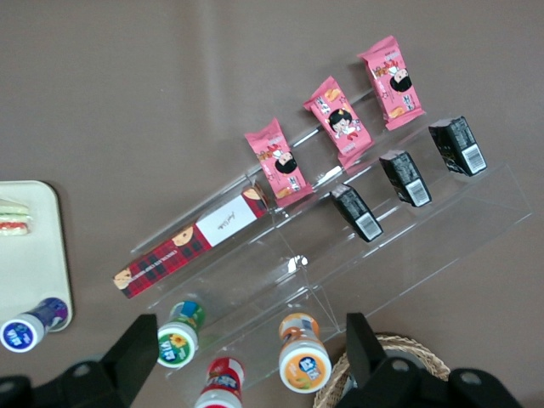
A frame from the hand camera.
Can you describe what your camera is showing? A clear tiered stand holds pink snack packets, small black boxes, a red plaid box and white-capped bottles, with a white tray holding a sandwich-like item and a blue-labelled bottle to the left, and a woven basket partly visible at the bottom.
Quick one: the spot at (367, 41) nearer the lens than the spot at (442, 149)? no
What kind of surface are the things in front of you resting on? They are on a plain, smooth grey-brown surface.
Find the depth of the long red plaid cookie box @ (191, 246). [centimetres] 44.8 centimetres
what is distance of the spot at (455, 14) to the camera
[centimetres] 50.7 centimetres
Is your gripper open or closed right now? My gripper is open, with a wide gap between its two black fingers.
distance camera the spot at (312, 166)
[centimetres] 54.3 centimetres
